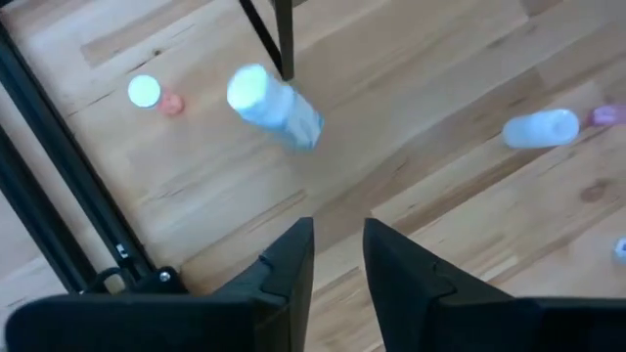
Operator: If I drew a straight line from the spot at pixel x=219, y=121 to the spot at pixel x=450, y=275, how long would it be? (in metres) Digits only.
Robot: 0.297
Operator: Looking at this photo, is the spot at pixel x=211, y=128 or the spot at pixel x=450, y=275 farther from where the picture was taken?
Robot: spot at pixel x=211, y=128
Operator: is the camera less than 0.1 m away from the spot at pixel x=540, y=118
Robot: No
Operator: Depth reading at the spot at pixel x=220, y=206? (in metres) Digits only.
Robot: 0.328
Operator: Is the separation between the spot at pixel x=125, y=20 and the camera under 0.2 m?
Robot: No
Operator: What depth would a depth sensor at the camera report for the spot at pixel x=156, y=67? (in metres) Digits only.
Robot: 0.318
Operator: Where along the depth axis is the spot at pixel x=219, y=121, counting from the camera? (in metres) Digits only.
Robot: 0.323
